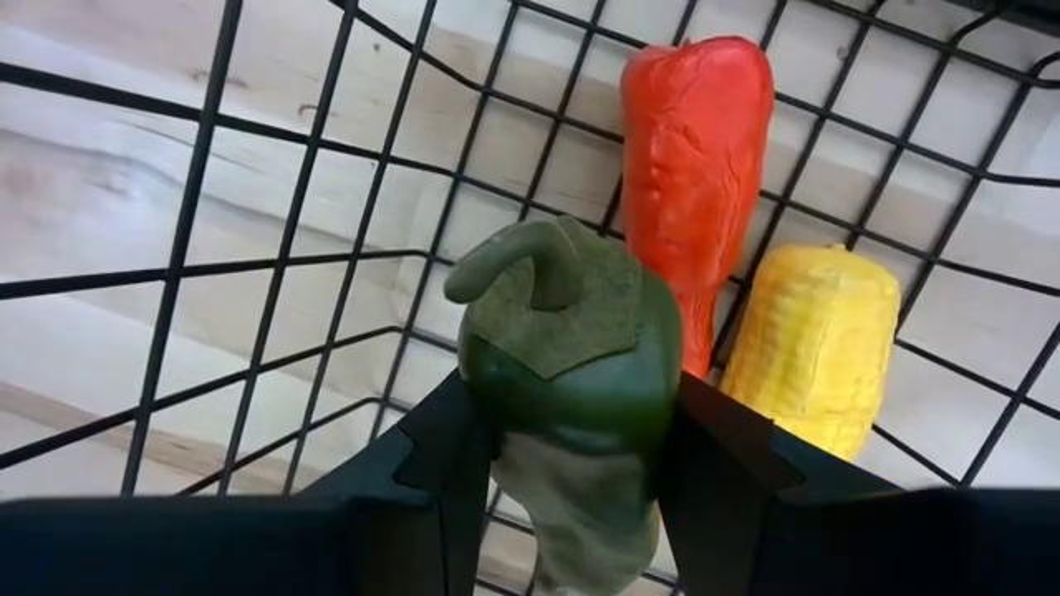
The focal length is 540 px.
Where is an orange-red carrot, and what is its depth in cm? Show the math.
Location: (696, 149)
Edge pixels: (621, 207), (754, 207)
Apparent span = 754 − 621 = 133 px
Real span ≈ 3.6 cm
Depth = focal length × real span ÷ apparent span = 540 × 3.6 ÷ 133 = 14.6 cm
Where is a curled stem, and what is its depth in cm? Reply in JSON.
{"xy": [549, 257], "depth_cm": 8.2}
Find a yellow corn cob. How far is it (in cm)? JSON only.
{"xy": [814, 346], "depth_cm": 14.4}
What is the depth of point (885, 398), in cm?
18.6
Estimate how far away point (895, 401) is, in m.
0.186
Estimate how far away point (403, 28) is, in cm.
17.6
